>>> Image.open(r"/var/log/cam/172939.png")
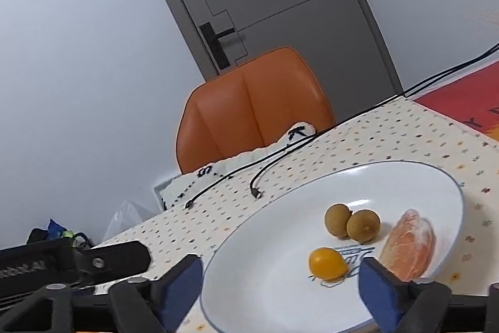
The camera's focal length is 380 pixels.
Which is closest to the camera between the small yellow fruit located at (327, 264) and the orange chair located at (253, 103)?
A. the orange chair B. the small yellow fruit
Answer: B.
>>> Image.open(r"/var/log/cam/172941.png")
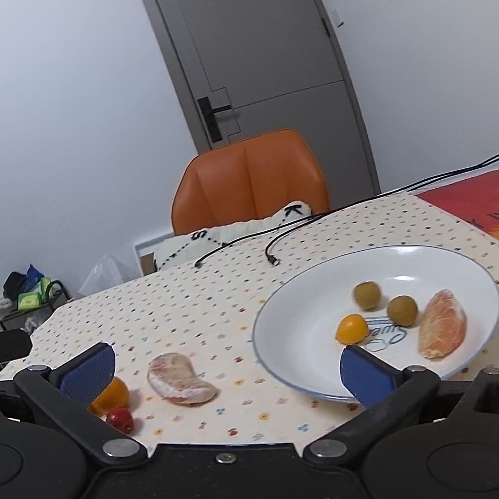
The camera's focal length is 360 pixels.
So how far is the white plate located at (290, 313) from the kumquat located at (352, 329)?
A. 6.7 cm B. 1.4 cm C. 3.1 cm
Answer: A.
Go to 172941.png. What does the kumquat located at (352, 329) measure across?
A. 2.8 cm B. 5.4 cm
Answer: A.
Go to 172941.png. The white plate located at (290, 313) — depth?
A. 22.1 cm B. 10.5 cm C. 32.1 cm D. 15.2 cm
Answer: C.
